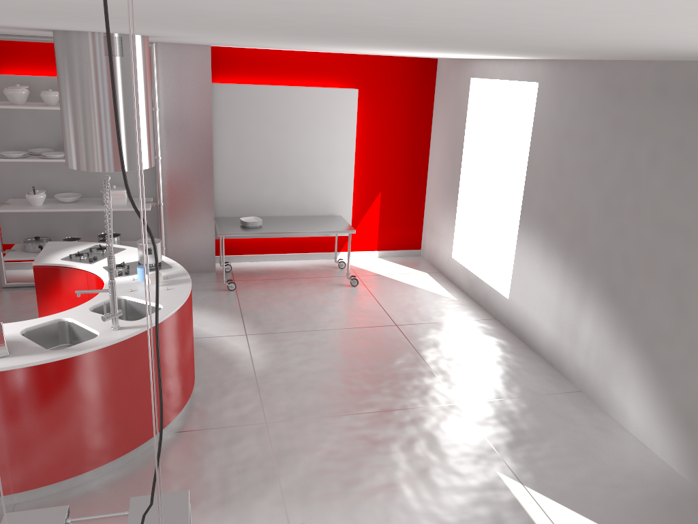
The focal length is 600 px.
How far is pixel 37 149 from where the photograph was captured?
6.39 meters

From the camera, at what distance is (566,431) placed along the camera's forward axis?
443cm

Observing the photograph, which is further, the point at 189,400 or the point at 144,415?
the point at 189,400

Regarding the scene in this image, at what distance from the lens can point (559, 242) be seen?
5233 mm

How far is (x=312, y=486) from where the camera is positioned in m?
3.72

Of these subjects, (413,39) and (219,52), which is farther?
(219,52)

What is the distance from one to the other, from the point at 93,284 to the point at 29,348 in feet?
4.41

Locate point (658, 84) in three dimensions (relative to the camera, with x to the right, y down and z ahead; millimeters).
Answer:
(2086, -1194, 4079)

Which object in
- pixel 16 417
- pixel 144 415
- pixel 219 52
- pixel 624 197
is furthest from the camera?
pixel 219 52

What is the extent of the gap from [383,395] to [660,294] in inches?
84.1

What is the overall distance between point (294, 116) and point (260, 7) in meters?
5.66

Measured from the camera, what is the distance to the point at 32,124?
6412mm

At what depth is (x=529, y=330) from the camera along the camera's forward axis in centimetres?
574

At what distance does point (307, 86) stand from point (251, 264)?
2.30 metres

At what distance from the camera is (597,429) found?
4.47 meters

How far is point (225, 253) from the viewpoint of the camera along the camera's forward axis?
769 centimetres

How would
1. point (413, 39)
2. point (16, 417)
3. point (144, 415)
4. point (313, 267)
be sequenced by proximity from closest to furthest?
point (413, 39) → point (16, 417) → point (144, 415) → point (313, 267)

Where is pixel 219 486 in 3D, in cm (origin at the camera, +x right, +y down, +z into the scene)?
(-79, 137, 368)

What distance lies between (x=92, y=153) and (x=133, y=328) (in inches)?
56.5

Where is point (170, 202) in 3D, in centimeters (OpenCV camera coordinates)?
(-205, -68, 696)

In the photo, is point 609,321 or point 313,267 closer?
point 609,321

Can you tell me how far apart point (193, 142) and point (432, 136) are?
303cm

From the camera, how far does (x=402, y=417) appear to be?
14.8 feet
